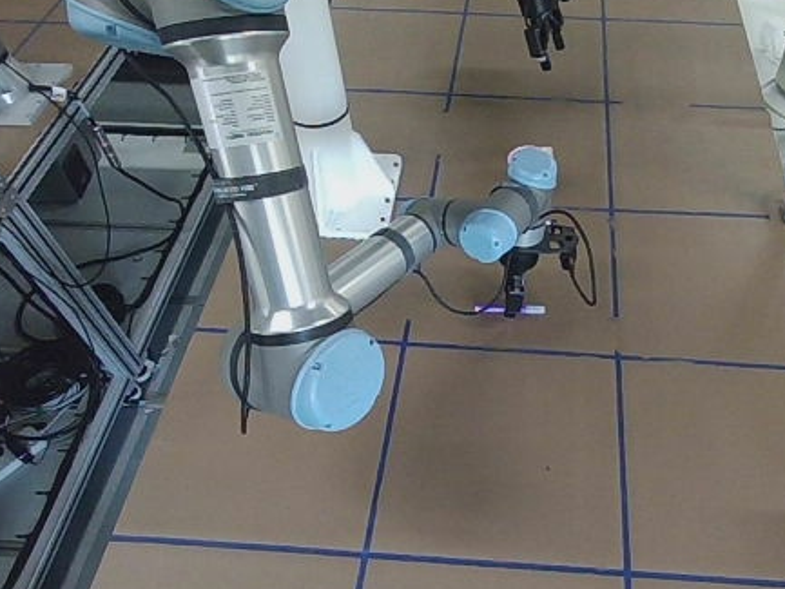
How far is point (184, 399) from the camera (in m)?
1.18
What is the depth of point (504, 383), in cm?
120.3
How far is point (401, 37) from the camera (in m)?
1.87
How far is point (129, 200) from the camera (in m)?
2.57
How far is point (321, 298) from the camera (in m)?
0.71
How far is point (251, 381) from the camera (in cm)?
75.2
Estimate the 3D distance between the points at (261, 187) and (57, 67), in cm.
161.6
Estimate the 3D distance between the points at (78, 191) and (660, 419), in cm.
245.8
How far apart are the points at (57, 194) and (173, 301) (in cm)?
68.1
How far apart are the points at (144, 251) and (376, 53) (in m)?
1.17
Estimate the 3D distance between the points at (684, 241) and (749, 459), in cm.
51.5
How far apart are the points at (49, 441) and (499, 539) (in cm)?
158.6
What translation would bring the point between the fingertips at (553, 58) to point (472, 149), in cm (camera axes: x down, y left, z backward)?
18.6, 18.8, -6.3
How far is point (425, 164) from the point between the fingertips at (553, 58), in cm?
37.6
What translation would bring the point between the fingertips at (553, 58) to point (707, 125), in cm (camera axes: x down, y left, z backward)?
11.2, -38.7, -11.3
